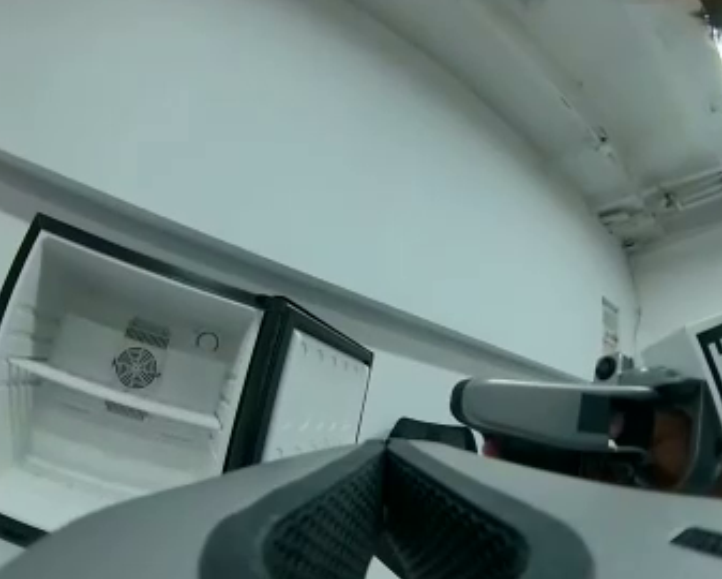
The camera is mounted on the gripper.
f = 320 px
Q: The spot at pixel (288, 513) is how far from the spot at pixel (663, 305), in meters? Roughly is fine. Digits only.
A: 3.8
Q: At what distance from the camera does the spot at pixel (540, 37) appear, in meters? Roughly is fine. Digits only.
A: 1.5
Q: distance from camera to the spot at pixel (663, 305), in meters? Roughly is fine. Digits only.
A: 2.5
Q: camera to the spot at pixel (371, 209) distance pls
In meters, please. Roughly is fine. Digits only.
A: 1.3
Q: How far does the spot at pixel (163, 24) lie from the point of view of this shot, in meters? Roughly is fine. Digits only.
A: 1.0
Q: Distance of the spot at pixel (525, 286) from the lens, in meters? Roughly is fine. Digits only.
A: 1.8
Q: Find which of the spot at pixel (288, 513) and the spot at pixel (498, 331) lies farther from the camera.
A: spot at pixel (498, 331)
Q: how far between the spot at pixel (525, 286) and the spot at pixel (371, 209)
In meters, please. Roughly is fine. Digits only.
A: 1.1
